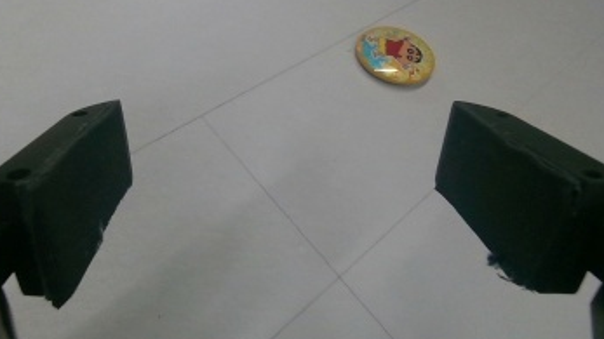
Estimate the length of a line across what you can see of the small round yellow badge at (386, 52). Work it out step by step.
Physical span ≈ 4.3 cm
Edge pixels: (357, 43), (433, 68)
Apparent span = √((433 − 357)² + (68 − 43)²) = 80 px
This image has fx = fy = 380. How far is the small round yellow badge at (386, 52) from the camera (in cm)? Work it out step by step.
Depth = focal length × physical span ÷ apparent span = 380 × 4.3 ÷ 80 = 20.4 cm
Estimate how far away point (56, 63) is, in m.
0.181
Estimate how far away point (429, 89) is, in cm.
20.5
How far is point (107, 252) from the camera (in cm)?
13.9
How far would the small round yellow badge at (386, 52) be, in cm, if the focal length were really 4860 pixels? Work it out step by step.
Depth = focal length × physical span ÷ apparent span = 4860 × 4.3 ÷ 80 = 261.2 cm
